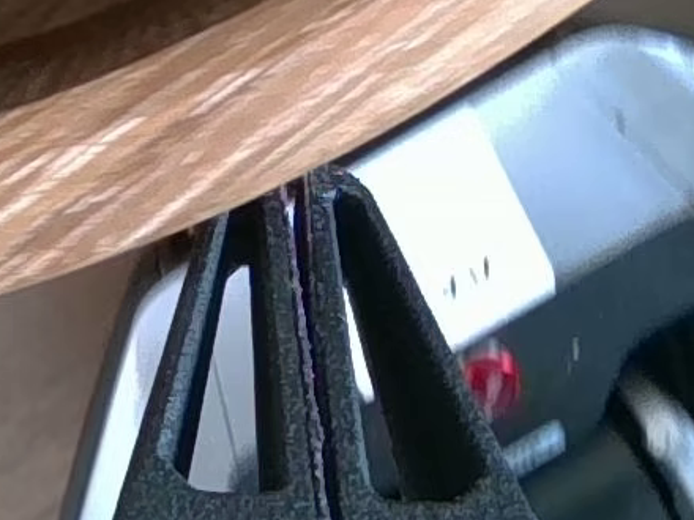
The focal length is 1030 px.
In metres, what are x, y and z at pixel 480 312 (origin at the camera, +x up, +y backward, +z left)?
(-0.024, -0.491, -0.060)

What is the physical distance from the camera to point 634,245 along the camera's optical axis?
0.504 m

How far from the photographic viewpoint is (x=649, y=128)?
0.488 metres

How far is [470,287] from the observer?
485 mm

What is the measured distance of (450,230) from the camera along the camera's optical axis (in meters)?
0.472

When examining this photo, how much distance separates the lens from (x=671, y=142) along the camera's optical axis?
0.494 m

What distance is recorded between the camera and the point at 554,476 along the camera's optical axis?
595 millimetres

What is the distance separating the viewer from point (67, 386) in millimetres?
747

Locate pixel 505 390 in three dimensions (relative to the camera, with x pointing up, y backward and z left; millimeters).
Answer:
(-61, -504, -73)

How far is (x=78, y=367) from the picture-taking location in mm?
744

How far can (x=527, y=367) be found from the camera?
509mm
